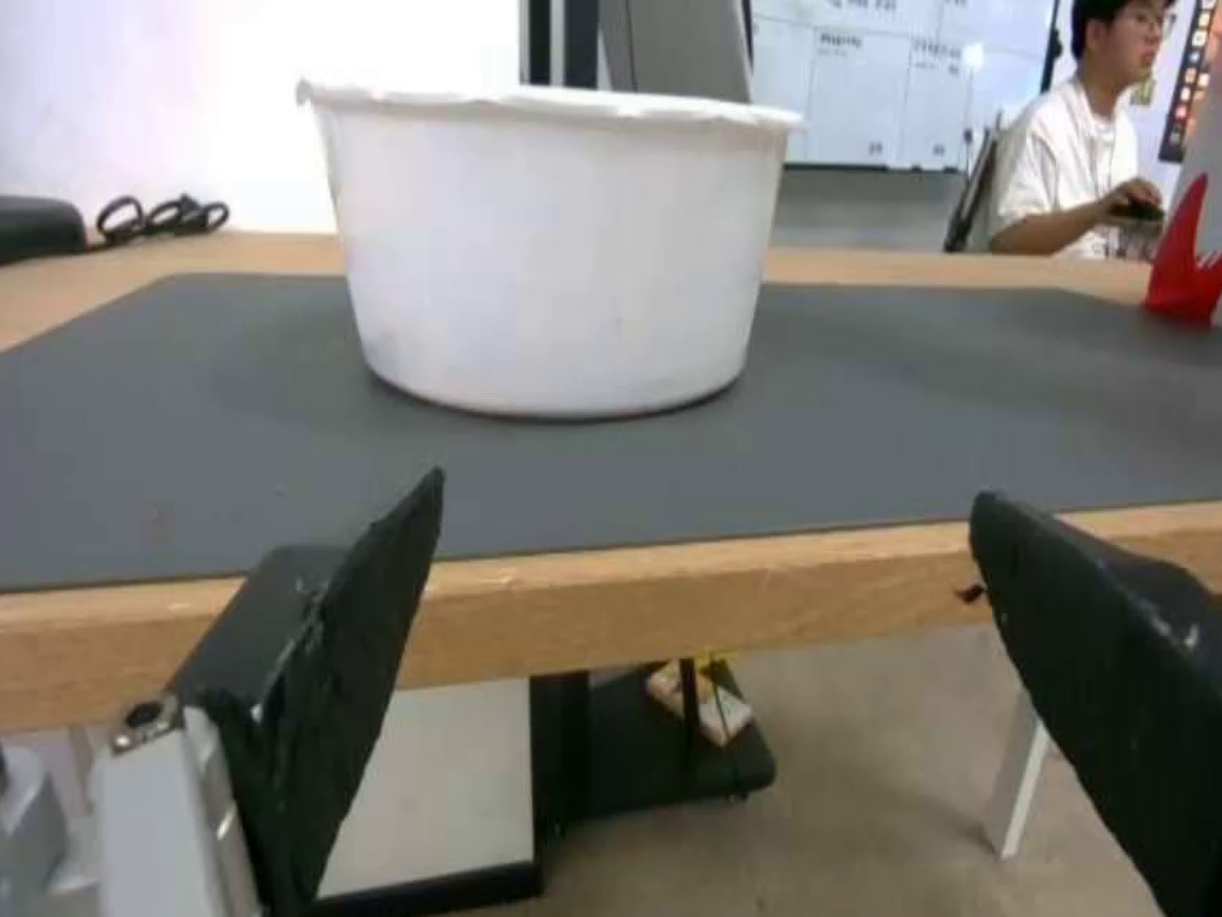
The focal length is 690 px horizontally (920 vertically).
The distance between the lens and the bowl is 10 inches.
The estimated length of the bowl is 7 inches.
